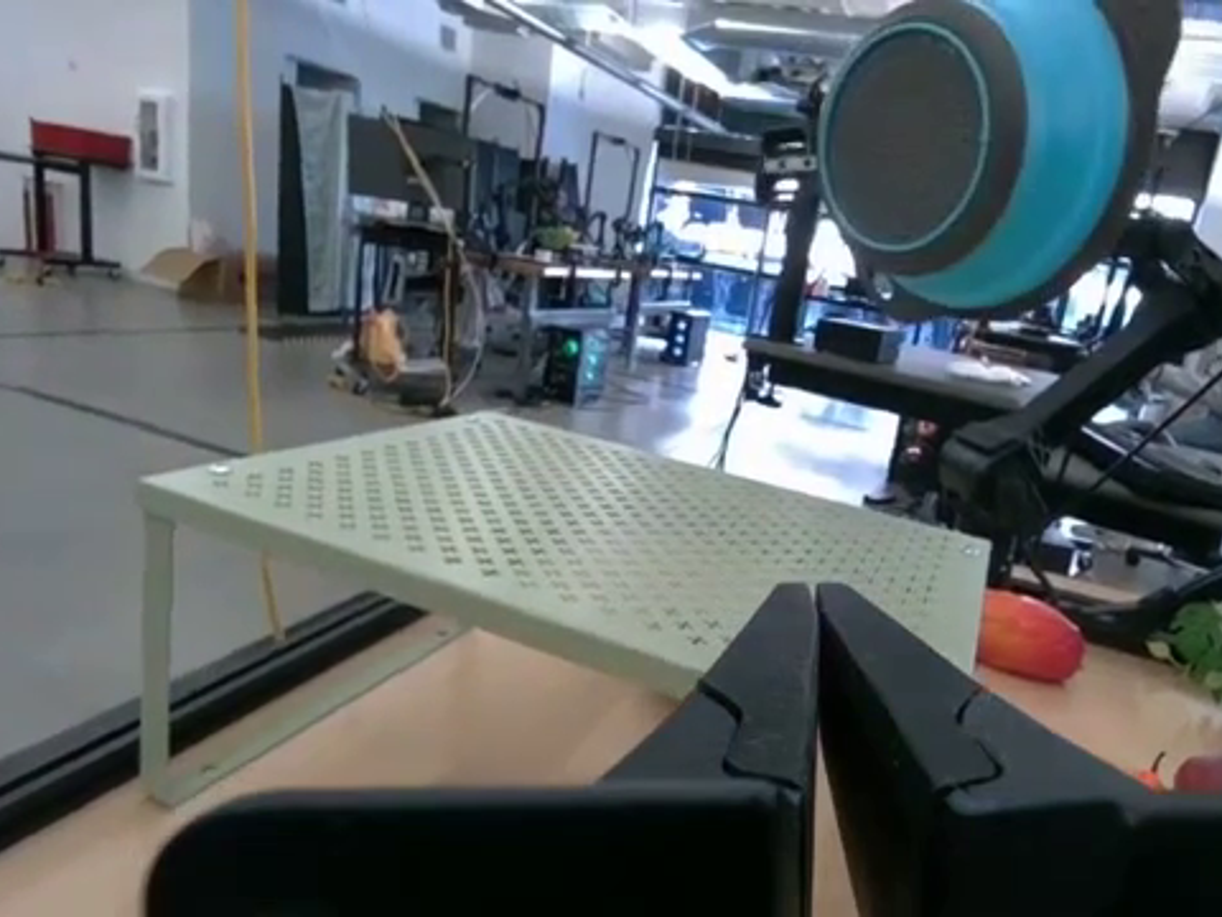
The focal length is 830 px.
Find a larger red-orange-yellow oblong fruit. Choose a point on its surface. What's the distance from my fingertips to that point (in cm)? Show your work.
Where the fingertips would meet: at (808, 611), depth: about 11.0 cm
Larger red-orange-yellow oblong fruit: at (1034, 648), depth: about 62.1 cm
Ahead = object depth - fingertip depth = 62.1 - 11.0 = 51.1 cm
Right of the fingertips: about 21.8 cm
Down from the fingertips: about 11.8 cm
Total distance = sqrt(ahead^2 + right^2 + down^2) = sqrt(51.1^2 + 21.8^2 + 11.8^2) = 56.8 cm
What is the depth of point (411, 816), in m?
0.035
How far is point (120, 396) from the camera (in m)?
3.702
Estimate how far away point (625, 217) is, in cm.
511.4
